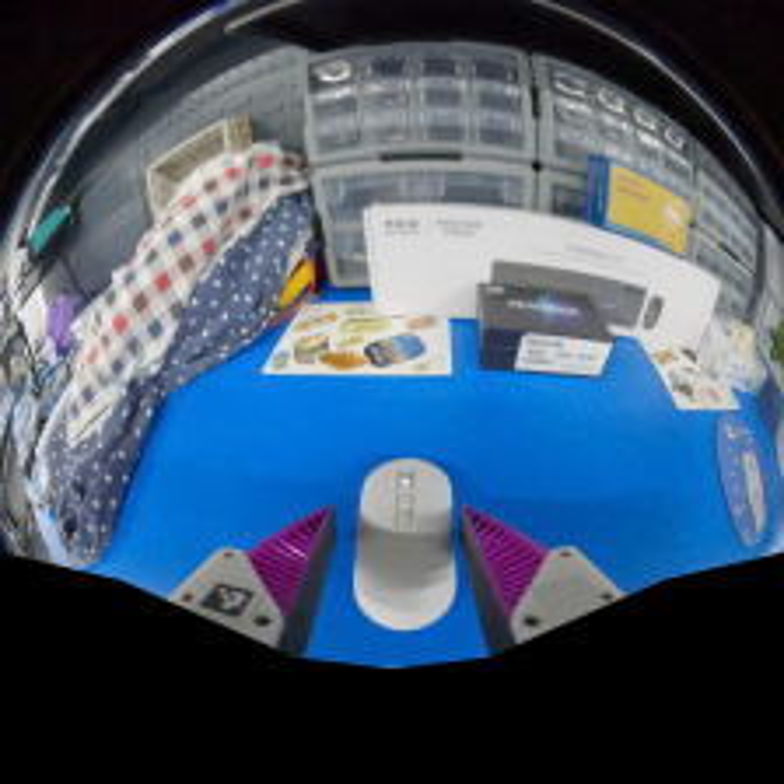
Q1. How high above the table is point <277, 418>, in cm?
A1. 0.0 cm

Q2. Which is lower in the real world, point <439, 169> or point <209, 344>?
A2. Point <209, 344>

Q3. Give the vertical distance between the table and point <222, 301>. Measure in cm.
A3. 7.5 cm

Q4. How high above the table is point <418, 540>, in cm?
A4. 2.6 cm

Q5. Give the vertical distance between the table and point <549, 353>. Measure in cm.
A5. 2.8 cm

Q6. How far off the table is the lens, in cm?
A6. 20.8 cm

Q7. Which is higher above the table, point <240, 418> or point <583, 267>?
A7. Point <583, 267>

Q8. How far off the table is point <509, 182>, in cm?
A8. 16.8 cm

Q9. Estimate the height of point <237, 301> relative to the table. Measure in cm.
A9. 6.9 cm

